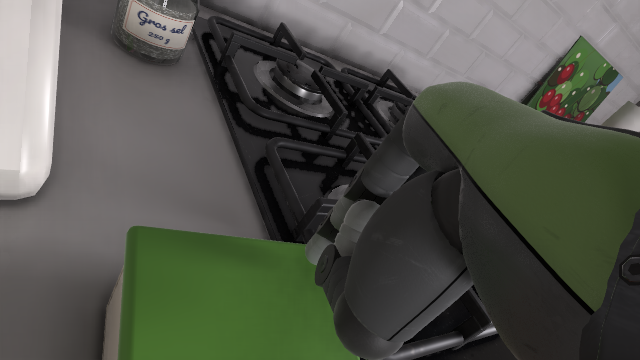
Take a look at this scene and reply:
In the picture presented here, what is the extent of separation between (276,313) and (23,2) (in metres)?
0.19

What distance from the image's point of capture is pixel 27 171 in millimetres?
188

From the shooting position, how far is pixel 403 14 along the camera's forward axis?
71.3 centimetres

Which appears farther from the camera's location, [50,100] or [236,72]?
[236,72]

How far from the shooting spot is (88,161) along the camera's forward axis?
24.8 cm

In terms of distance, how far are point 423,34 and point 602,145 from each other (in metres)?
0.78

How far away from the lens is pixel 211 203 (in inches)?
10.97

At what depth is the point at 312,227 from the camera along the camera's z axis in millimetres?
280

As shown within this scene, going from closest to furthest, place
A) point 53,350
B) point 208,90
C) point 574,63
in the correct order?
1. point 53,350
2. point 208,90
3. point 574,63

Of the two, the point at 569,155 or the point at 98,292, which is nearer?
the point at 569,155

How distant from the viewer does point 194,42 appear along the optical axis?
1.507ft

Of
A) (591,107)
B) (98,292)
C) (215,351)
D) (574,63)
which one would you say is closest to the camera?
(215,351)

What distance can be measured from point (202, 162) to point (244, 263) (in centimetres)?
15.4

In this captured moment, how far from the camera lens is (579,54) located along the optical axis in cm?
101.8

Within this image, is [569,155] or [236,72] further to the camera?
[236,72]

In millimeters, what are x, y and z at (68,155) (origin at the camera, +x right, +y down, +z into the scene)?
(-161, -16, 243)

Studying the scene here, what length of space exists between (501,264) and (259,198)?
0.25 meters

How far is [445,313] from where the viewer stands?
320 mm

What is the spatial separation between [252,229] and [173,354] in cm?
15.3

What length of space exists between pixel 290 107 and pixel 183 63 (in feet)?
0.42

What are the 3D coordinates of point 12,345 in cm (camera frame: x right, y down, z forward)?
(-12.9, 6.9, 15.9)

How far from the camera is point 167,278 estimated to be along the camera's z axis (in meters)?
0.15

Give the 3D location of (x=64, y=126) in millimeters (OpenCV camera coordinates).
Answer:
(-174, -36, 259)
